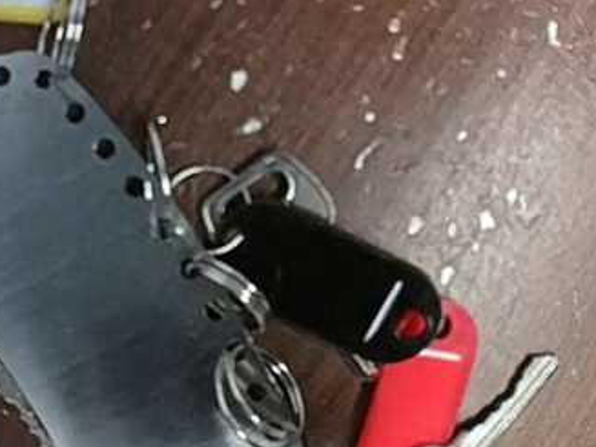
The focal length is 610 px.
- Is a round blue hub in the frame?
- No
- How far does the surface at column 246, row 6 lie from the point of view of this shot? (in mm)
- 122 mm
